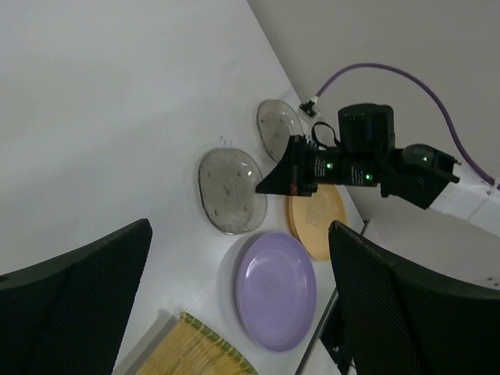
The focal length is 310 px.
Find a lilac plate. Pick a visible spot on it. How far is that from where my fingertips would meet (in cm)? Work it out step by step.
Where the fingertips would meet: at (237, 224), depth ≈ 14.9 cm
Lilac plate: at (275, 281), depth ≈ 54.5 cm
Ahead = object depth - fingertip depth = 54.5 - 14.9 = 39.6 cm
Right of the fingertips ≈ 5.1 cm
Down from the fingertips ≈ 14.5 cm
Straight-line distance = √(ahead² + right² + down²) = √(39.6² + 5.1² + 14.5²) = 42.5 cm
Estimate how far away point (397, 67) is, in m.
0.62
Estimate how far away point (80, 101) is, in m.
0.38
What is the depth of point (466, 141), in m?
0.63
